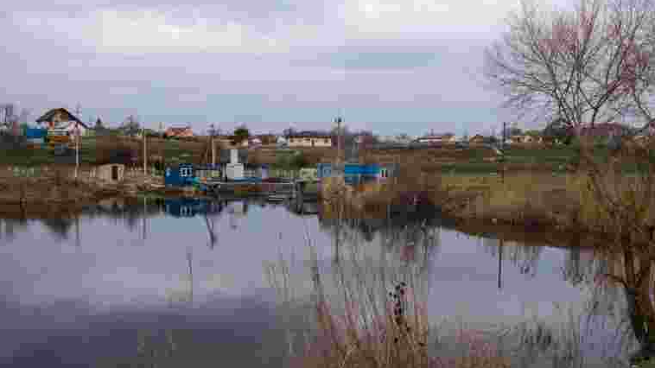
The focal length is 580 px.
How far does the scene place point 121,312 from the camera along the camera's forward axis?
33.1ft

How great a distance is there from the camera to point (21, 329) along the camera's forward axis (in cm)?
919

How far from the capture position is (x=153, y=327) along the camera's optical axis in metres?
9.03

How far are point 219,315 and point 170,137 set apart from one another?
65.8m

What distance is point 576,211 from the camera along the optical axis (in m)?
19.9

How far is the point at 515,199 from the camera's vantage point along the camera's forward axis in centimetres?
2254

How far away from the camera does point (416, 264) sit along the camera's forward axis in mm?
6020

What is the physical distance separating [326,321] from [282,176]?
37480 mm

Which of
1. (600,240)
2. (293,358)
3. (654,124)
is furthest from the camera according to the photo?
(600,240)

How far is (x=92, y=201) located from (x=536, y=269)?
84.2 ft

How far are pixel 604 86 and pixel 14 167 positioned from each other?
42.0m

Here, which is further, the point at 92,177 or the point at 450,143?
the point at 450,143

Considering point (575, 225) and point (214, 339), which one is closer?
point (214, 339)

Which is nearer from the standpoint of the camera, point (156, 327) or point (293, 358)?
point (293, 358)

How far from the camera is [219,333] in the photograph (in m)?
8.70

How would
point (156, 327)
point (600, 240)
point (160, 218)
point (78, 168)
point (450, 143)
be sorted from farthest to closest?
point (450, 143) → point (78, 168) → point (160, 218) → point (600, 240) → point (156, 327)

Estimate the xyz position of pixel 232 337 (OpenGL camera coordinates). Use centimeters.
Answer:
(-141, -228, -851)

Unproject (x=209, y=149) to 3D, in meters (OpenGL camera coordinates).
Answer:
(-10.56, 3.13, -51.29)

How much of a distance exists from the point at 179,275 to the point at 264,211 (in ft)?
49.8

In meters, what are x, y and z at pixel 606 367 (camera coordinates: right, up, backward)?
(3.33, -2.20, -6.91)

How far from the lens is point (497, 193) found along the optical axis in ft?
77.9

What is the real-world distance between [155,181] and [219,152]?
1532cm

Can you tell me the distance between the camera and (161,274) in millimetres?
13034
